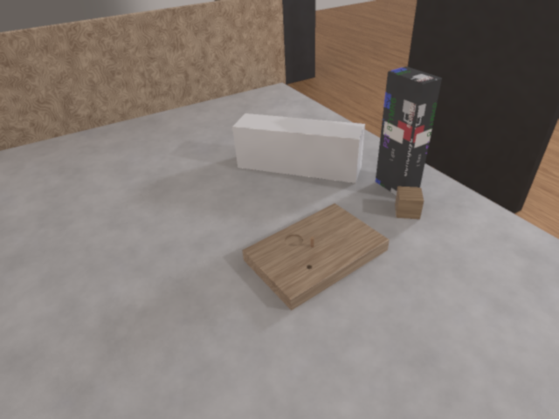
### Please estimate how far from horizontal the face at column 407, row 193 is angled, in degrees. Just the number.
0

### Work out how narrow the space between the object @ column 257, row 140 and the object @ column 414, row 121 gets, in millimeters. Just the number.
34

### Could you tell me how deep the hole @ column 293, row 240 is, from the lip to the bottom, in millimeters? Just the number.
4

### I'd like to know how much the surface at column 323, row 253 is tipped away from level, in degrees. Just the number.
0

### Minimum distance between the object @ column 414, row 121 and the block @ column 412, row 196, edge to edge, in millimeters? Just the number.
13

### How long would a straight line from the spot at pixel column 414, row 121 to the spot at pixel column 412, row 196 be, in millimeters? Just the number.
118

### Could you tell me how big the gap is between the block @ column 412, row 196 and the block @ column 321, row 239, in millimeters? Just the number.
69

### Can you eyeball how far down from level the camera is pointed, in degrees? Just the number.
37

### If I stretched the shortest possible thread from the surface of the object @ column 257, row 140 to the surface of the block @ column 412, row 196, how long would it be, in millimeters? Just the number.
90

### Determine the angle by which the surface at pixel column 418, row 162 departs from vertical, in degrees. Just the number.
0

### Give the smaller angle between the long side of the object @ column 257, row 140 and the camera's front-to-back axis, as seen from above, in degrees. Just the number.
69

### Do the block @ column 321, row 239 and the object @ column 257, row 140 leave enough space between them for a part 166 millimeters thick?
no

